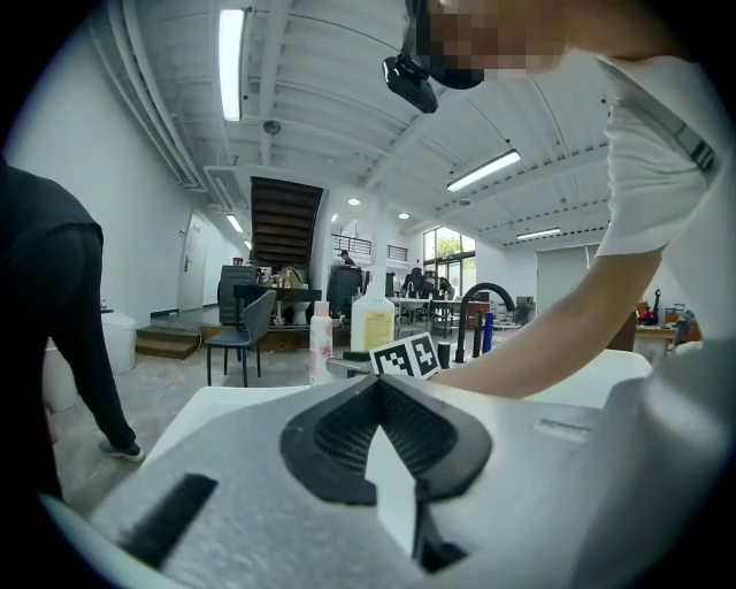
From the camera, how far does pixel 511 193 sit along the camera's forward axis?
2556 mm

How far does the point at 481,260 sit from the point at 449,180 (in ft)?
12.935

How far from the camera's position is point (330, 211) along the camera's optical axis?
9.486 ft

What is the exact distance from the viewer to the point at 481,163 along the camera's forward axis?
2040mm

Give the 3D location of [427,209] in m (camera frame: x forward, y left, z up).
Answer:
(3.550, -1.262, 1.831)

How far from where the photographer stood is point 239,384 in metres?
1.166

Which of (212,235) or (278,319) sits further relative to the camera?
(212,235)

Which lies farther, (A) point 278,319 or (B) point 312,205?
(B) point 312,205

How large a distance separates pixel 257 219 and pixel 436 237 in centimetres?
499.4

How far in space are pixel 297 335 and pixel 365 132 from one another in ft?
9.436

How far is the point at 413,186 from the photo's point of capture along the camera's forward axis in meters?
2.937

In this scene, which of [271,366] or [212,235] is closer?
[271,366]

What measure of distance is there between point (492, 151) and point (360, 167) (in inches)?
80.12

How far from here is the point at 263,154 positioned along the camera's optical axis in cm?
183.1

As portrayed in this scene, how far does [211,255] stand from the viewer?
136.99 inches

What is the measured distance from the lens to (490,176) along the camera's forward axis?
2269mm

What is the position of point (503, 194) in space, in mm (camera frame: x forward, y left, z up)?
(2433, -2387, 1752)
